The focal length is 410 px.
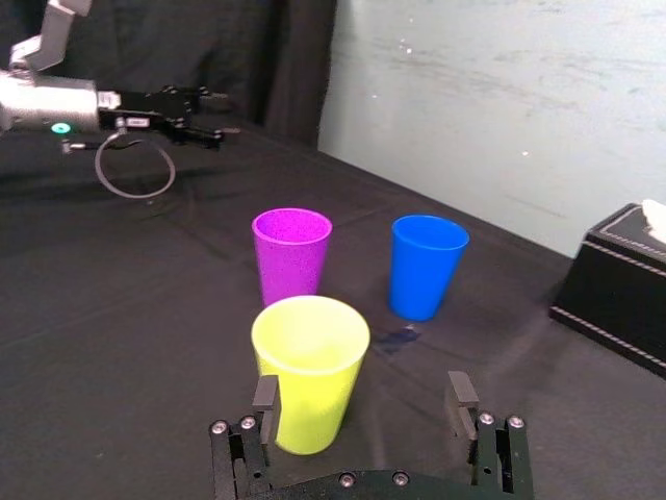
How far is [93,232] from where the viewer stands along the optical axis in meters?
0.45

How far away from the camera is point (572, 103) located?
67.9 centimetres

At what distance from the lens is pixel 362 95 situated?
3.332 ft

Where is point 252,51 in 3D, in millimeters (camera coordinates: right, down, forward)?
(-186, -450, 895)

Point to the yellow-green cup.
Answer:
[310,365]

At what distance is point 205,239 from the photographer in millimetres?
466

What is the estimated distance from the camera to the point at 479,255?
492 mm

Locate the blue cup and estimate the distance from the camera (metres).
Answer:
[427, 266], 0.336 metres

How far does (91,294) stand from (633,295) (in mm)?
467

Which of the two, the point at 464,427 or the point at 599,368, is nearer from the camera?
the point at 464,427

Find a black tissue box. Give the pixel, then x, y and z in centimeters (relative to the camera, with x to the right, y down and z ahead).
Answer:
(624, 302), at (24.4, 3.9, 34.5)

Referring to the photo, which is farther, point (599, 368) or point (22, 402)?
point (599, 368)

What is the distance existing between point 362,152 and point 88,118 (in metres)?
0.73

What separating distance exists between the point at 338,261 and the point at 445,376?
179mm

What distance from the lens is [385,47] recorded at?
36.53 inches

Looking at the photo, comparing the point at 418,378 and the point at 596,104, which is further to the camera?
the point at 596,104

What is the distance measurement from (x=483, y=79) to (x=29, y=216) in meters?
0.77

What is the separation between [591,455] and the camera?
0.27 m

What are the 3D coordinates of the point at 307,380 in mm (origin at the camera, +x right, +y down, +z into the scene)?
(-15, 61, 202)

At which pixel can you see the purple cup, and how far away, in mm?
(292, 251), 314 mm

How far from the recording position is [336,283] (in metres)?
0.41
